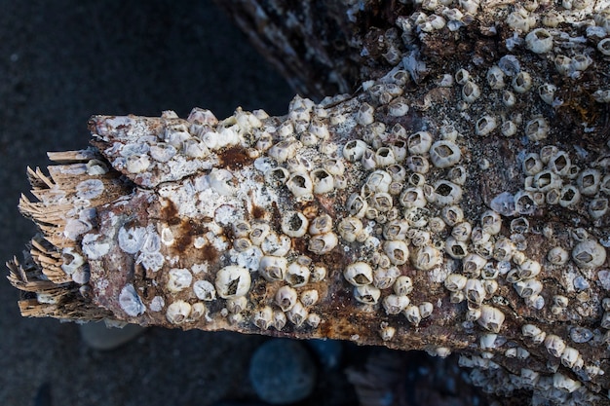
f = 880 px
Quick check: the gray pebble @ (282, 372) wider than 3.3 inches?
No
